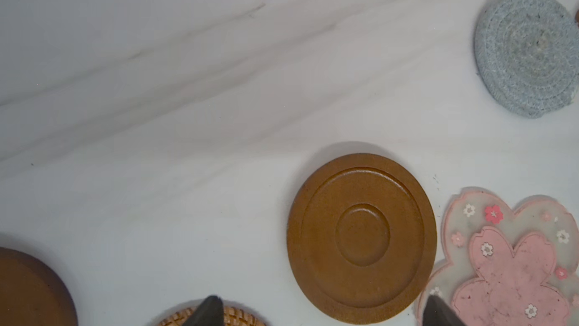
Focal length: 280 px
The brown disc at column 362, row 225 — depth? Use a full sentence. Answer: The distance between the lens and the brown disc at column 362, row 225 is 0.20 metres.
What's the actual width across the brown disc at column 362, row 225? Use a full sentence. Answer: The brown disc at column 362, row 225 measures 0.11 metres across.
